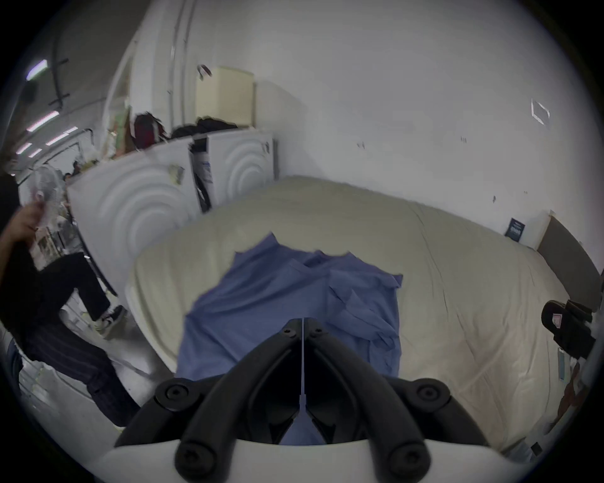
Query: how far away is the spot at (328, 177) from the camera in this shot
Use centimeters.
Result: 99.8 centimeters
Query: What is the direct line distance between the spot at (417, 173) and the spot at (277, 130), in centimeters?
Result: 100.7 centimeters
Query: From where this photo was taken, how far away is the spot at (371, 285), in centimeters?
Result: 34.8 centimeters
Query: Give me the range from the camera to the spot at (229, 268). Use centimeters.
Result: 38.8 centimeters
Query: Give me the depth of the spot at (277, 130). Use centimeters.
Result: 114.5 centimeters
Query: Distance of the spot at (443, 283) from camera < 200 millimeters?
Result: No
